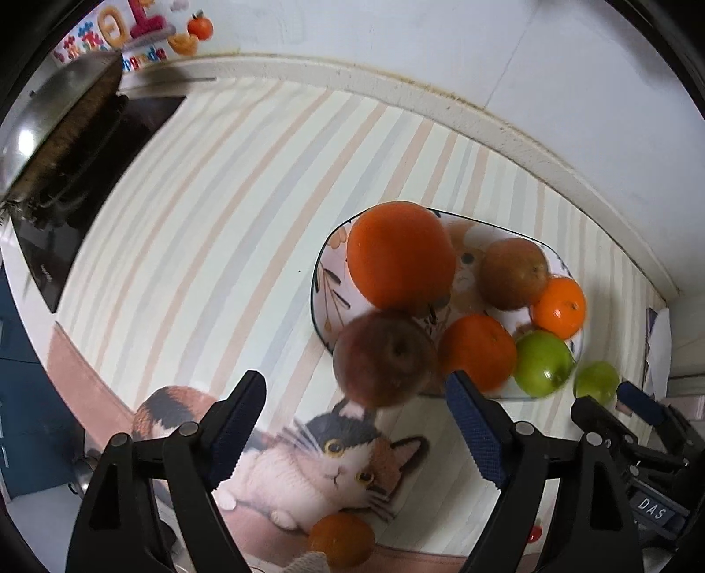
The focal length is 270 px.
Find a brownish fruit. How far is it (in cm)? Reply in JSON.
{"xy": [384, 357], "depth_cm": 14.5}
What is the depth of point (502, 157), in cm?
28.1
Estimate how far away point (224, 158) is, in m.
0.258
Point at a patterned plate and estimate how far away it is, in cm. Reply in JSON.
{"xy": [324, 273], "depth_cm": 20.9}
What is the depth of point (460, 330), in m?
0.180
